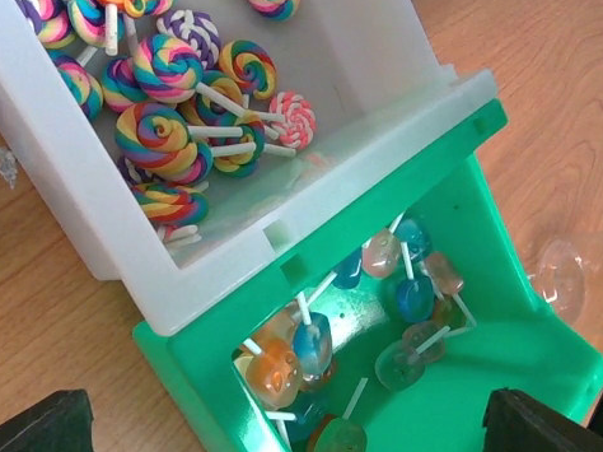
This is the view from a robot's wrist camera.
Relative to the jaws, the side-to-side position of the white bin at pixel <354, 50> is 1.2 in right.
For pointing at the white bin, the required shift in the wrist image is up.
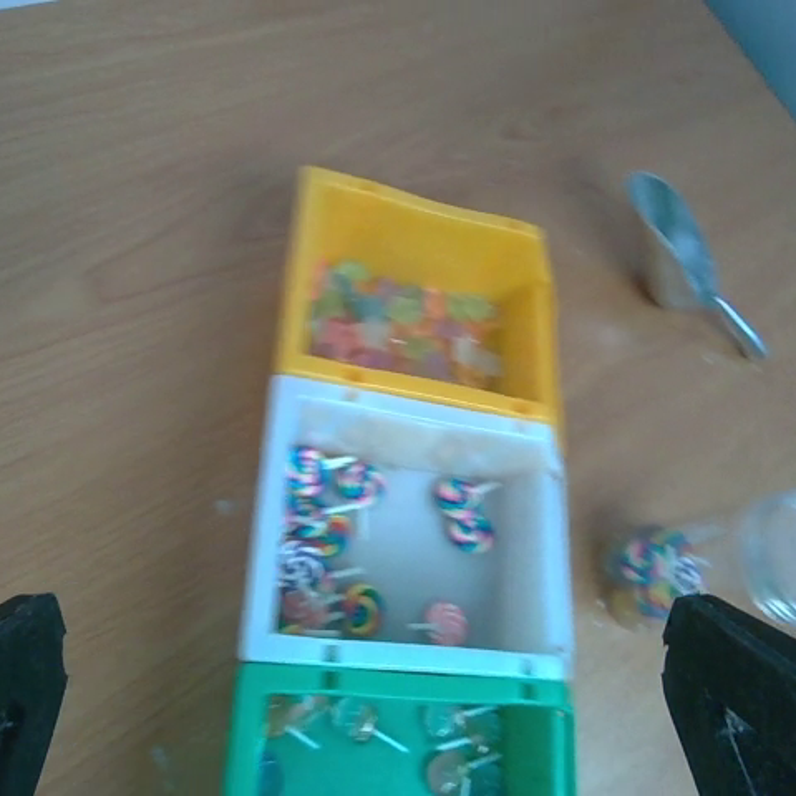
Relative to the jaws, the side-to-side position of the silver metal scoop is 8.7 in right.
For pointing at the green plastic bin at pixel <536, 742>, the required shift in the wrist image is down.
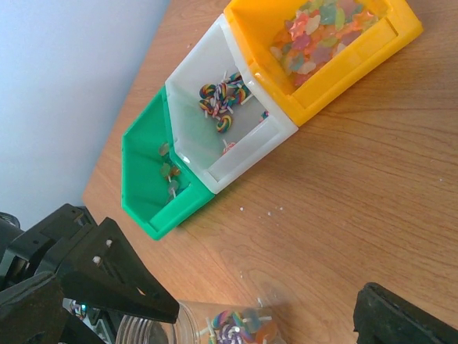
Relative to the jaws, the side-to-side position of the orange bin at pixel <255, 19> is 2.0 in right.
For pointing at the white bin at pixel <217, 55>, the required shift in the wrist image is up.
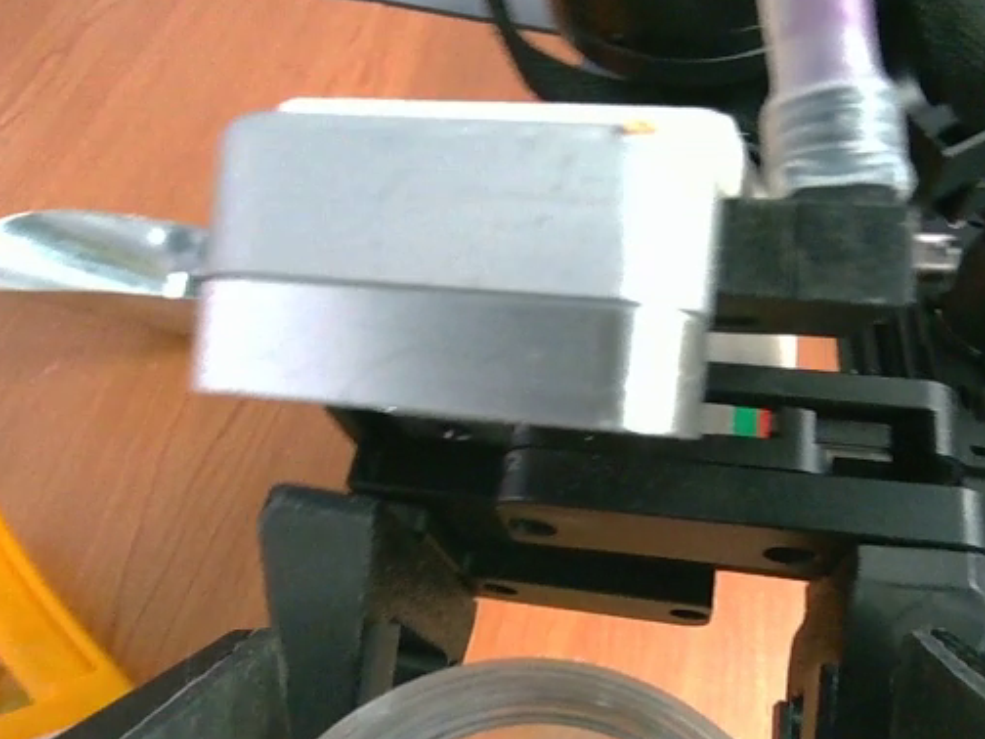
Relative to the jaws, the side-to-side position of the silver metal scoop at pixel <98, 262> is 9.0 in left.
